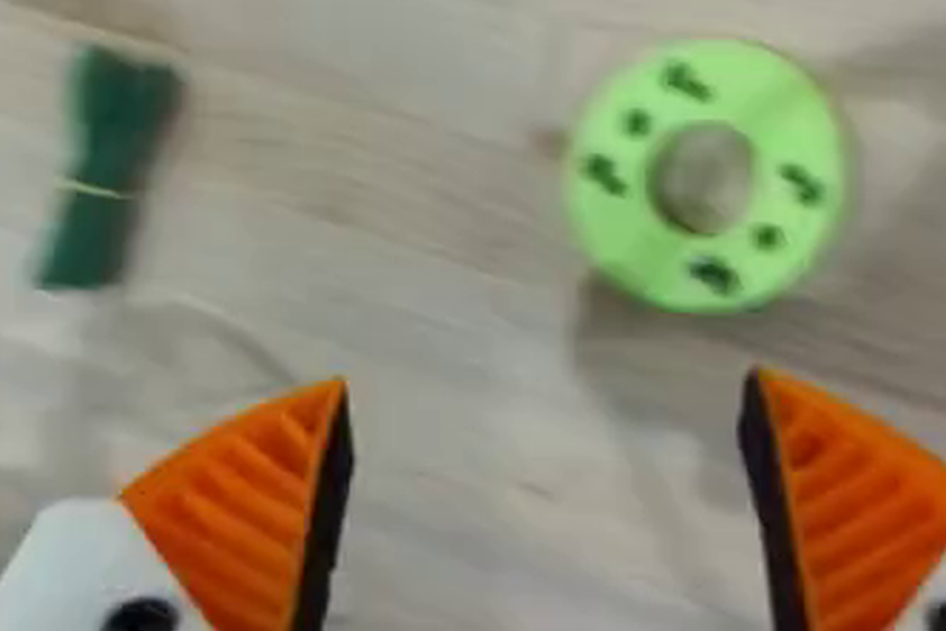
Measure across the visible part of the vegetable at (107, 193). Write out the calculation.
Physical size ≈ 9.2 cm
Endpoints: (91, 288), (131, 58)
Size in the image = √((131 − 91)² + (288 − 58)²) = 233 px
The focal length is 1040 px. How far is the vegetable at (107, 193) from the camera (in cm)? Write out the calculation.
Distance = focal length × physical size ÷ size in the image = 1040 × 9.2 ÷ 233 = 41.1 cm
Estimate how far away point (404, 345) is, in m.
0.40
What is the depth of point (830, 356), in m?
0.35
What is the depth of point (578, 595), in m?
0.40
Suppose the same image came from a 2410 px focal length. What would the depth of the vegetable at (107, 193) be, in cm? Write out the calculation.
Distance = focal length × physical size ÷ size in the image = 2410 × 9.2 ÷ 233 = 95.2 cm
